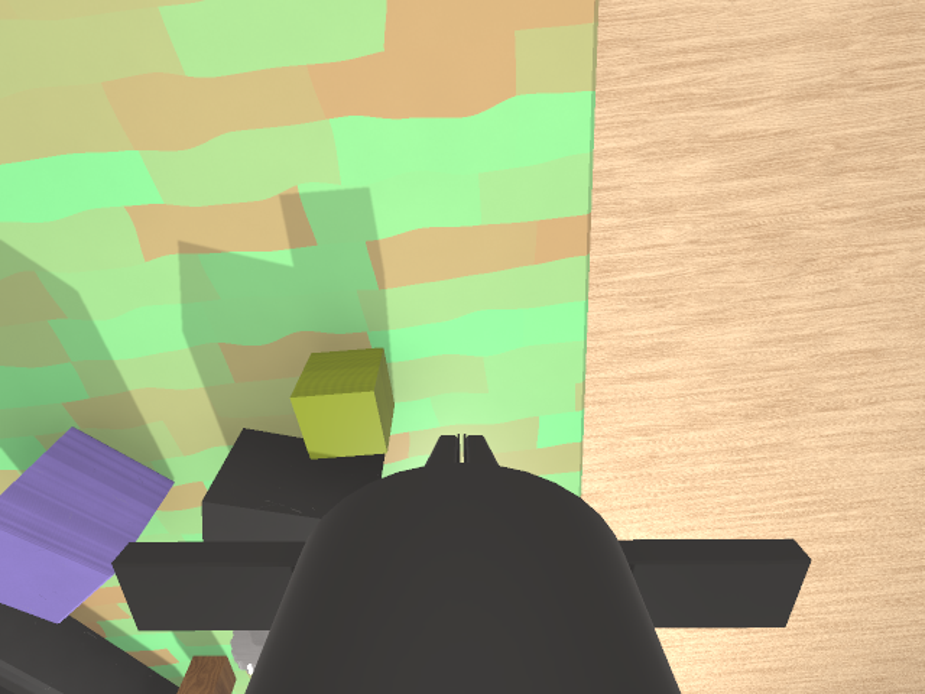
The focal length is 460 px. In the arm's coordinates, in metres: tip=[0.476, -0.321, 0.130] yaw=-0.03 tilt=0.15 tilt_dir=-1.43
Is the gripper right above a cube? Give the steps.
Cube: pixel (344, 404)
Where the gripper would land: (456, 318)
Gap right in the image ≈ -0.045 m
Gap up in the image ≈ -0.020 m
Image right, in the arm's axes = (cos(yaw), sin(yaw)) = (cos(-0.03), sin(-0.03)) = (1.000, -0.030)
Image up, in the arm's axes = (-sin(yaw), cos(yaw)) = (0.030, 1.000)
Move = gap right × image right + gap up × image up = -0.045 × (1.000, -0.030) + (-0.020) × (0.030, 1.000) = (-0.046, -0.019) m
Target = tip + move = (0.476, -0.321) + (-0.046, -0.019) = (0.430, -0.340) m
Distance to move = √((-0.046)² + (-0.019)²) = 0.050 m
Lined up (within 0.02 m)? 0.050 ≥ 0.02, so no
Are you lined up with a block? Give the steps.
Block: pixel (278, 489)
Where the gripper would land: (456, 318)
Gap right in the image ≈ -0.082 m
Gap up in the image ≈ -0.067 m
Image right, in the arm's axes = (cos(yaw), sin(yaw)) = (cos(-0.03), sin(-0.03)) = (1.000, -0.030)
Image up, in the arm's axes = (-sin(yaw), cos(yaw)) = (0.030, 1.000)
Move = gap right × image right + gap up × image up = -0.082 × (1.000, -0.030) + (-0.067) × (0.030, 1.000) = (-0.084, -0.065) m
Target = tip + move = (0.476, -0.321) + (-0.084, -0.065) = (0.392, -0.386) m
Distance to move = √((-0.084)² + (-0.065)²) = 0.106 m
Lined up (within 0.02 m)? 0.106 ≥ 0.02, so no
